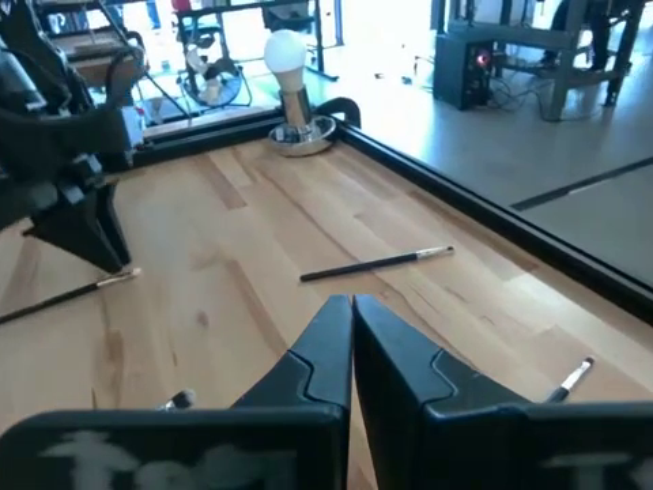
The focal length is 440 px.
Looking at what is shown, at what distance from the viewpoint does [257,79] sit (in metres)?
3.870

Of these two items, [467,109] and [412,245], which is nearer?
[412,245]

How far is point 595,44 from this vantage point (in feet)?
10.205

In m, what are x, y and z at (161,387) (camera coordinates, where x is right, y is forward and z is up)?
(-0.110, 0.291, -0.094)

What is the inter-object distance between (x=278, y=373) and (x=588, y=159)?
2.838m

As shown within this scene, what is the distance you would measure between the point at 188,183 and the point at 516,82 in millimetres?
3520

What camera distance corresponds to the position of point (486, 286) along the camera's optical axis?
35.7 centimetres

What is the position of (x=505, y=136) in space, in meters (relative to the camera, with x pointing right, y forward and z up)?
(1.139, 2.829, 0.690)

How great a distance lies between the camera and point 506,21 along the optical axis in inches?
129.89

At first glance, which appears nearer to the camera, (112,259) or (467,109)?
(112,259)

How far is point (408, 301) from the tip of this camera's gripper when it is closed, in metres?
0.245

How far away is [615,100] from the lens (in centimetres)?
318.4

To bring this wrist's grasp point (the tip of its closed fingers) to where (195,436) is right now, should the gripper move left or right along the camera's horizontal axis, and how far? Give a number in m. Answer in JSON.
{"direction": "left", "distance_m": 0.018}

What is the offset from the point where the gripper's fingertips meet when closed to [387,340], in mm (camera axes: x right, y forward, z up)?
(3, -30, 0)

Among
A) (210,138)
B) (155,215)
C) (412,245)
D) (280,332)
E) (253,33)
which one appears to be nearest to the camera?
(280,332)

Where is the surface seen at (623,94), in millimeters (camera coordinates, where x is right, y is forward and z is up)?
(2217, 3309, 1121)

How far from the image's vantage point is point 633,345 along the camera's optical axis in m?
0.296

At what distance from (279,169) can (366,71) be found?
427.5 cm

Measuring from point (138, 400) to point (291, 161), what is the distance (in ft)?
1.276

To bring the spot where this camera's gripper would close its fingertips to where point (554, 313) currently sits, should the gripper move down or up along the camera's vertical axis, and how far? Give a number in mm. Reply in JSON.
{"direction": "down", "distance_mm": 32}

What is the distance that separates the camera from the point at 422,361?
7.2cm

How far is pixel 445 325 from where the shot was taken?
0.323 meters

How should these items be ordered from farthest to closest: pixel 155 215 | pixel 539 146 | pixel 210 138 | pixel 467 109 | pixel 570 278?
pixel 467 109 > pixel 539 146 > pixel 210 138 > pixel 155 215 > pixel 570 278

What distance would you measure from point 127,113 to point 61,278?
0.572ft

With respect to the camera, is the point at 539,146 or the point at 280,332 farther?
the point at 539,146

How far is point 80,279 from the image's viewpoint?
400 mm

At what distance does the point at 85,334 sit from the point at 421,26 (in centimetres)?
465.9
